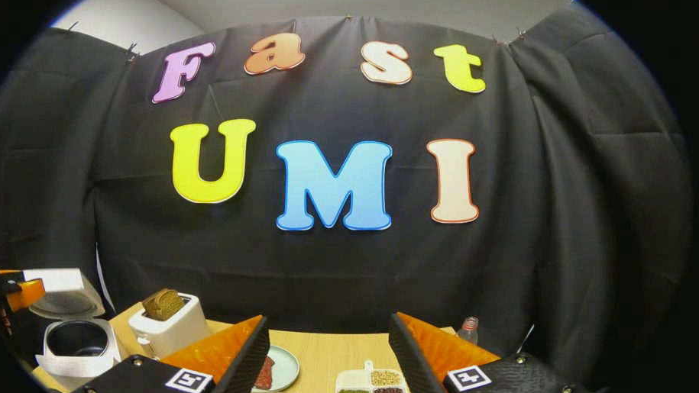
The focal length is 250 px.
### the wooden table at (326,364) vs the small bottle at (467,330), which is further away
the wooden table

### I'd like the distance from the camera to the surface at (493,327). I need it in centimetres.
64.2 cm

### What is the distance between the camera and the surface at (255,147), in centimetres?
72.3 cm

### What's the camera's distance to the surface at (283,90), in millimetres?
735 mm

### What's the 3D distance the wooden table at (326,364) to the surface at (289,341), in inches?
5.8 in

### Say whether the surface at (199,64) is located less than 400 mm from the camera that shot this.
nope

